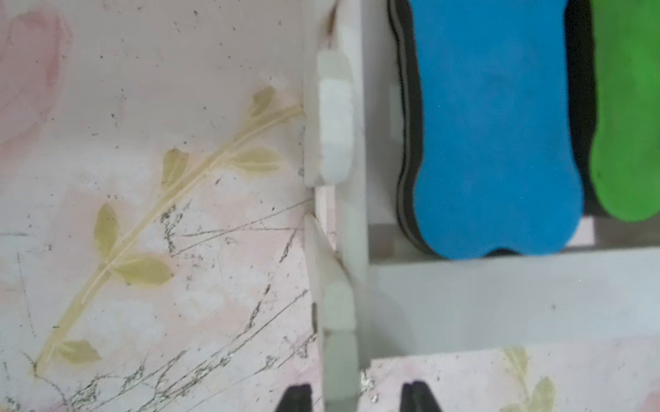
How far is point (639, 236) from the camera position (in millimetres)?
104

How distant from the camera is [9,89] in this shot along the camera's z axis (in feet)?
0.748

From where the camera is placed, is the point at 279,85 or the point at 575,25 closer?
the point at 575,25

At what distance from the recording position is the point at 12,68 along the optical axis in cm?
22.7

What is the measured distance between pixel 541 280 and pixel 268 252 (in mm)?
163

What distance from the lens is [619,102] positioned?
0.089 m

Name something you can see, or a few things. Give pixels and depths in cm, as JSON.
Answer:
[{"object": "blue eraser", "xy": [489, 86], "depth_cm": 8.9}]

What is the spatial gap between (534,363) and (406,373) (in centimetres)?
7.6

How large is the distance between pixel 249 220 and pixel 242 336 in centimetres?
5.8

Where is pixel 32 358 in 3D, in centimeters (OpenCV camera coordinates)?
(-15.0, 7.1, 23.5)

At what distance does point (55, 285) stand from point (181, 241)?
6.5cm

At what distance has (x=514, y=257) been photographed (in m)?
0.099

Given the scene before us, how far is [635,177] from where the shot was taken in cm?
9.0

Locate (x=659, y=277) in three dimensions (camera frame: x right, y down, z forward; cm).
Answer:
(8.1, 1.6, 10.1)

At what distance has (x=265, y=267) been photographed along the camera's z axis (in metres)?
0.240

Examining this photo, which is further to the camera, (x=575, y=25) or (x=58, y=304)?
(x=58, y=304)

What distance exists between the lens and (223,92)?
0.234 meters

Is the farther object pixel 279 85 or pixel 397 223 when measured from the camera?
pixel 279 85
